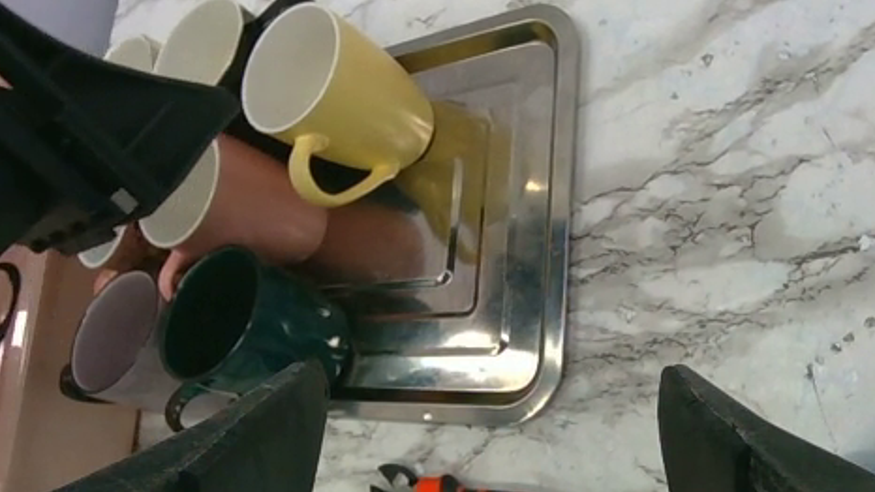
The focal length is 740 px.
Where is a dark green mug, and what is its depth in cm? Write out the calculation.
Pixel: (245, 338)
Edge pixels: (163, 351), (326, 300)
Apparent size = √((326 - 163)² + (351 - 300)²) = 171 px
Physical size ≈ 10.3 cm
Depth = focal length · physical size / apparent size = 740 · 10.3 / 171 = 44.6 cm
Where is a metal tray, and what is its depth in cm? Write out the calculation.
Pixel: (455, 295)
Edge pixels: (435, 420), (457, 29)
Apparent size = √((457 - 435)² + (420 - 29)²) = 392 px
Physical size ≈ 25.8 cm
Depth = focal length · physical size / apparent size = 740 · 25.8 / 392 = 48.7 cm
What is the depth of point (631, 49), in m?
0.43
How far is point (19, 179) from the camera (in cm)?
26.4
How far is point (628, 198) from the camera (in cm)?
41.1
